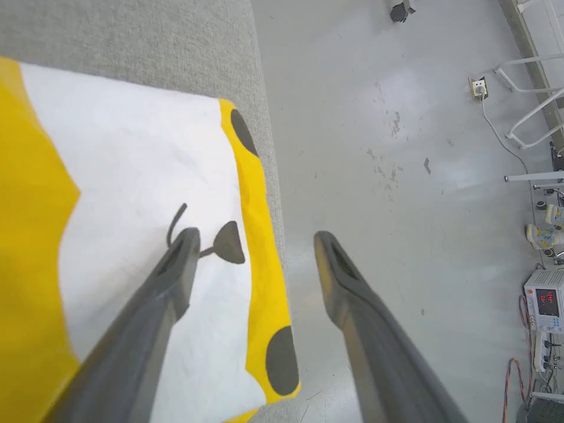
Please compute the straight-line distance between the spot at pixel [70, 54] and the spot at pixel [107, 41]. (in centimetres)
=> I'd say 1.7 cm.
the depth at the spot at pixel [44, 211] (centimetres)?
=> Maybe 9.0 cm.
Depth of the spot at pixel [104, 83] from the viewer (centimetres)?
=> 10.9 cm.
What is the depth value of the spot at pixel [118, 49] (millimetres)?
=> The depth is 118 mm.
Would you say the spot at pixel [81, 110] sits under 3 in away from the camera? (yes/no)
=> No
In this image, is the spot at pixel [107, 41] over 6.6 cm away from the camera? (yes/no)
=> Yes
